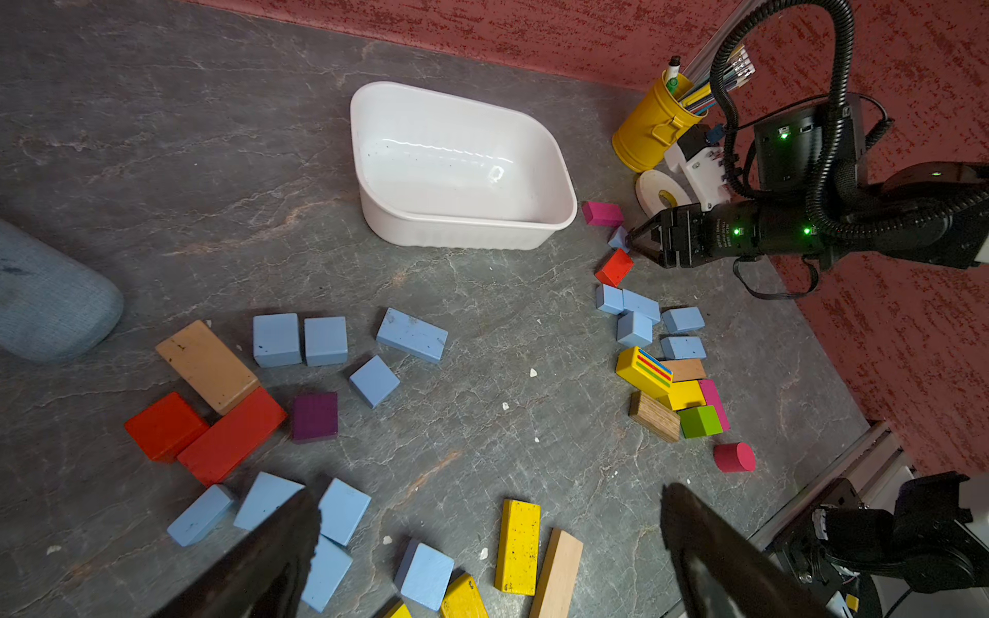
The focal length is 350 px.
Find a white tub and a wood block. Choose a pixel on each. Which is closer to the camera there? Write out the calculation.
White tub: pixel (461, 168), depth ≈ 44.3 cm
Wood block: pixel (193, 350), depth ≈ 23.8 cm
Compare the depths: 23.8 < 44.3
Answer: wood block
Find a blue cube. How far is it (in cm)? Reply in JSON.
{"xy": [324, 329], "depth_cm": 27.8}
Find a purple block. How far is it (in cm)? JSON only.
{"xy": [314, 410], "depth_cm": 25.3}
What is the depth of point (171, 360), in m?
0.232
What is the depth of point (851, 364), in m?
0.624
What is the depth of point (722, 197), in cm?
42.0
